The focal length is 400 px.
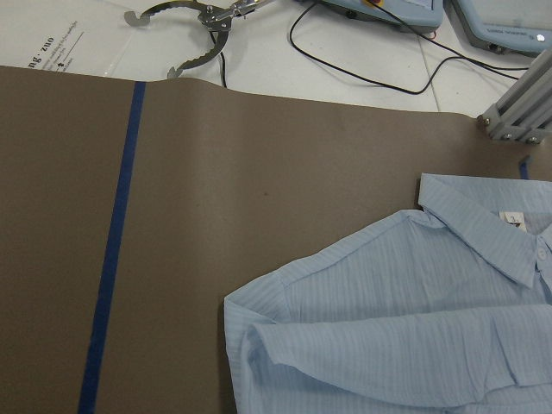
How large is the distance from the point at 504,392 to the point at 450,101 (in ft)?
1.469

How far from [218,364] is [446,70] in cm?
59.1

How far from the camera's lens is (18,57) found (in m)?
0.500

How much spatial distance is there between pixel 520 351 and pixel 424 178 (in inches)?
6.62

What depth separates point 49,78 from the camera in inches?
14.52

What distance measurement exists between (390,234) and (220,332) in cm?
17.1

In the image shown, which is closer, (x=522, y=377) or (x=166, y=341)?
(x=166, y=341)

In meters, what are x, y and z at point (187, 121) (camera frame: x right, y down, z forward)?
(-0.083, -0.083, 0.375)

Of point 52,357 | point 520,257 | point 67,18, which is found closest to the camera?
point 52,357

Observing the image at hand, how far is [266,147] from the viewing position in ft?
1.242

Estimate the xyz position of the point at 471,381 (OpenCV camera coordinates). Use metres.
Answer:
(0.150, 0.133, 0.308)

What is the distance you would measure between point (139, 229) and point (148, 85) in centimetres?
15.2

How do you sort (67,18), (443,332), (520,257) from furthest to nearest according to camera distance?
(67,18)
(520,257)
(443,332)

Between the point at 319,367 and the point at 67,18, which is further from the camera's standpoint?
the point at 67,18

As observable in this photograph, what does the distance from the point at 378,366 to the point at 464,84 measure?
20.50 inches

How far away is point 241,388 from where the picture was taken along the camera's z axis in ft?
0.904

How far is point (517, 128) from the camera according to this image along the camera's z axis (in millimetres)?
422

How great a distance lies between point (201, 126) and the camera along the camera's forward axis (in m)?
0.375

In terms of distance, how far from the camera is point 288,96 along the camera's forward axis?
56.2 centimetres

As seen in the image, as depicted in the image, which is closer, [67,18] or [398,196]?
[398,196]

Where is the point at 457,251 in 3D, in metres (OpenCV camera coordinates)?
(0.164, 0.038, 0.363)

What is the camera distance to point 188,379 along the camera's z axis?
10.75 inches

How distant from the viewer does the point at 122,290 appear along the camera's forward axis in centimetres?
29.3
